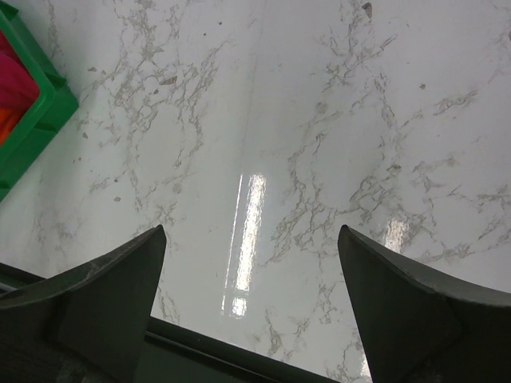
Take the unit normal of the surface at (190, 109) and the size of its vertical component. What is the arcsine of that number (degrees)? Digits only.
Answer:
90
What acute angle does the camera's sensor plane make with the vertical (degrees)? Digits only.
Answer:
72
